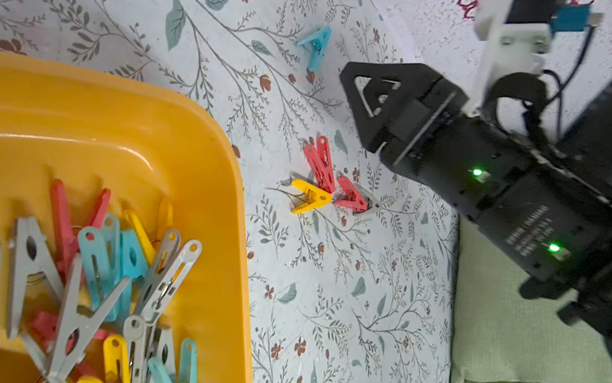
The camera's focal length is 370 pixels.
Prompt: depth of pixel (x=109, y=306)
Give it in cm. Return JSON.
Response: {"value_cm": 17.8}

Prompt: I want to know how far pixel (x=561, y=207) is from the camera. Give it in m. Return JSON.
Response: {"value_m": 0.235}

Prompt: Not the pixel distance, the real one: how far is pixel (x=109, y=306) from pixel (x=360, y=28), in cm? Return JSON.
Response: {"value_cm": 43.6}

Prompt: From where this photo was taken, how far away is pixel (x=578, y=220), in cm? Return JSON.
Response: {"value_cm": 23.0}

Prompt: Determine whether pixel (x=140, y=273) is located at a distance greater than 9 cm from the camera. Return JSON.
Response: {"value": true}

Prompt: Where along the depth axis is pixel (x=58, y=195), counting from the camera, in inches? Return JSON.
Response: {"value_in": 7.0}

